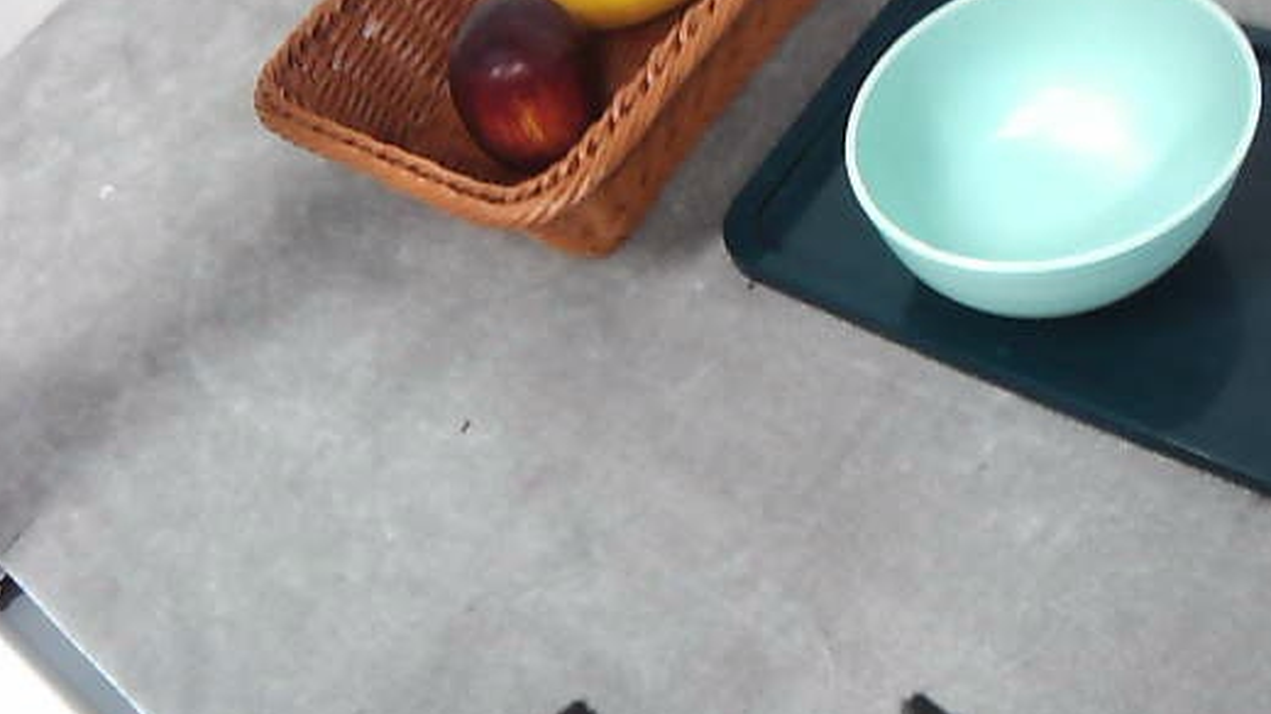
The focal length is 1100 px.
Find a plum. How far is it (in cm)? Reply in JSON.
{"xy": [521, 74], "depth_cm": 42.1}
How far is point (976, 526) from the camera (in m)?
0.342
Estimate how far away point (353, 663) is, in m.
0.388
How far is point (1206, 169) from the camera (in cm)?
33.8
